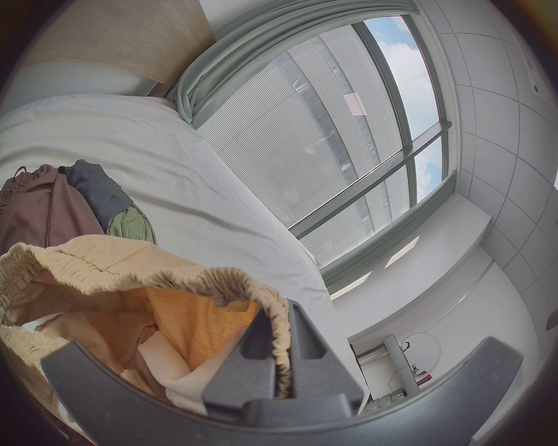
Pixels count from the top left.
> What's the z-distance of the surface at 339,235 from the camera in meters? Answer in JSON.
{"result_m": 1.7}
> depth of the surface at 341,121
I need it in meters. Answer in JSON.
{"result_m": 1.1}
> How much more depth does the surface at 370,247 have than the surface at 234,180 in meters? Answer in JSON.
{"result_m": 0.8}
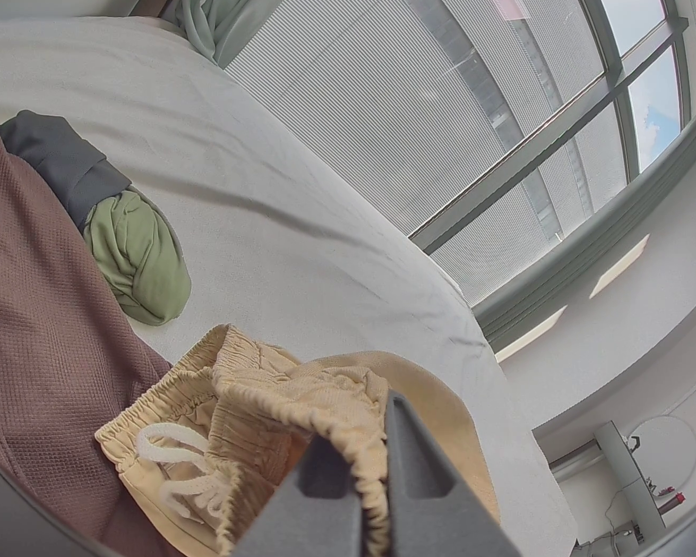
> What's the z-distance of the surface at 589,228 from the camera in meters? Answer in JSON.
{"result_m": 1.4}
> depth of the surface at 362,109
I need it in meters. Answer in JSON.
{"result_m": 1.1}
> How much more depth does the surface at 516,386 have than the surface at 561,411 in meters? Answer in JSON.
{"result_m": 0.3}
